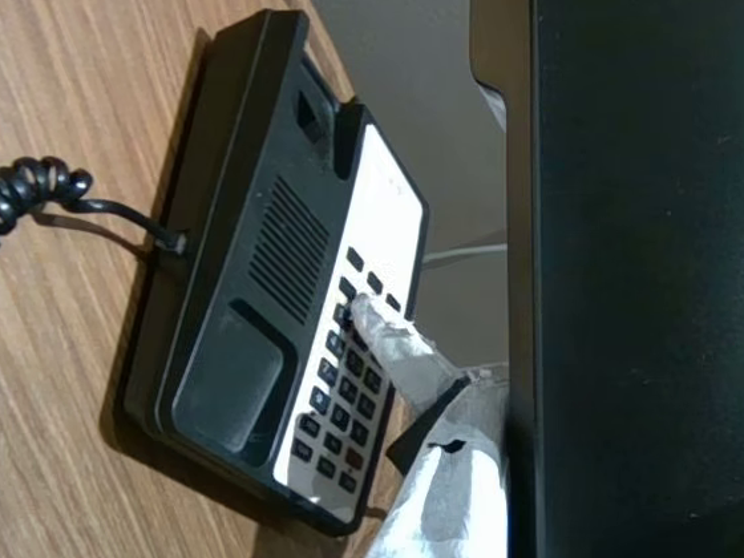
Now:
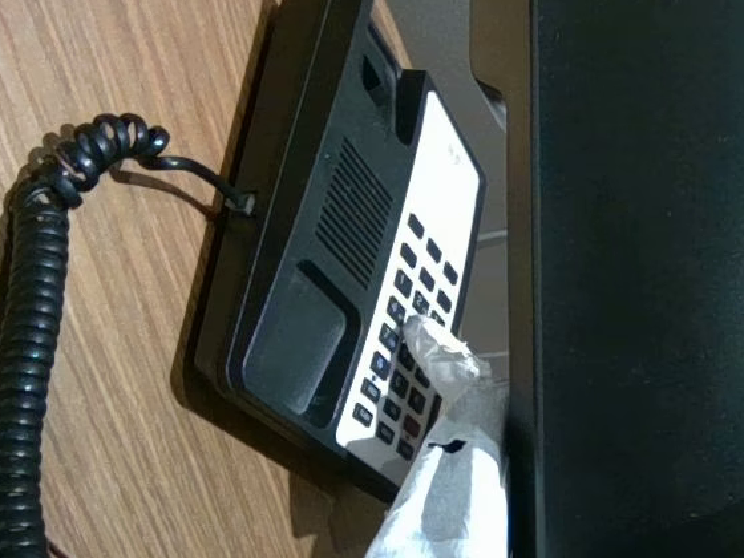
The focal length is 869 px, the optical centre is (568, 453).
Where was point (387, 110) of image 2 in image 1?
[323, 145]
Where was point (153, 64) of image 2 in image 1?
[78, 100]
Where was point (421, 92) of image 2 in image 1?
[359, 125]
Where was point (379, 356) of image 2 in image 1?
[318, 391]
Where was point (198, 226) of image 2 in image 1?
[128, 265]
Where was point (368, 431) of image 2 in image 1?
[308, 466]
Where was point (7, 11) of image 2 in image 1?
out of view
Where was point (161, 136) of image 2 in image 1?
[83, 179]
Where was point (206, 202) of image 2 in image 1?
[136, 242]
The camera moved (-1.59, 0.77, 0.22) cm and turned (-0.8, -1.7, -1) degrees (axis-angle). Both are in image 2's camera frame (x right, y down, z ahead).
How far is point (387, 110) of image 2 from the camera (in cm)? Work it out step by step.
In image 1: (323, 145)
Lens distortion: small
With the camera's turn undone = (323, 145) rotated by (0.8, 1.7, 1) degrees = (355, 130)
Parallax in x = 355 - 387 = -32 px
Pixels from centre = 355 - 568 = -213 px
Depth = (focal length * move right - pixels from centre * move ahead) / parallax = (869 * (-1.59) - (-213) * 0.22) / (-32) = (-1381.71 - (-46.86)) / (-32) = -1334.85 / (-32) = 41.7 cm
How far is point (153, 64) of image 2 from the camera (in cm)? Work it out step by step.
In image 1: (78, 100)
Lens distortion: small
With the camera's turn undone = (78, 100) rotated by (0.8, 1.7, 1) degrees = (115, 83)
Parallax in x = 115 - 153 = -38 px
Pixels from centre = 115 - 568 = -453 px
Depth = (focal length * move right - pixels from centre * move ahead) / parallax = (869 * (-1.59) - (-453) * 0.22) / (-38) = (-1381.71 - (-99.66)) / (-38) = -1282.05 / (-38) = 33.7 cm
